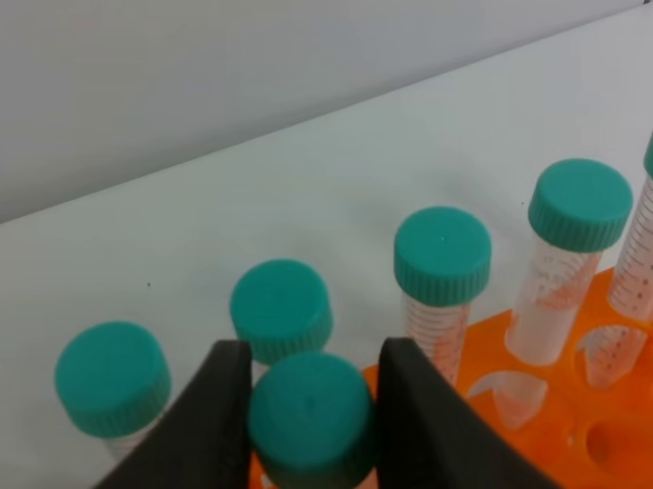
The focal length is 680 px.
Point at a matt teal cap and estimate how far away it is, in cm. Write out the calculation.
Pixel: (312, 433)
Edge pixels: (249, 420), (374, 420)
Size in pixels = 374 - 249 = 125 px
Real size: about 1.9 cm
Depth = focal length * real size / size in pixels = 680 * 1.9 / 125 = 10.3 cm
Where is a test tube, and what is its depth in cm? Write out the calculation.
Pixel: (443, 249)
Edge pixels: (395, 277), (472, 302)
Size in pixels = sqrt((472 - 395)^2 + (302 - 277)^2) = 81 px
Real size: about 1.5 cm
Depth = focal length * real size / size in pixels = 680 * 1.5 / 81 = 12.6 cm
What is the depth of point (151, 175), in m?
0.369
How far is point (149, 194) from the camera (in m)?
0.359
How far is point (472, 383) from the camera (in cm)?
16.9
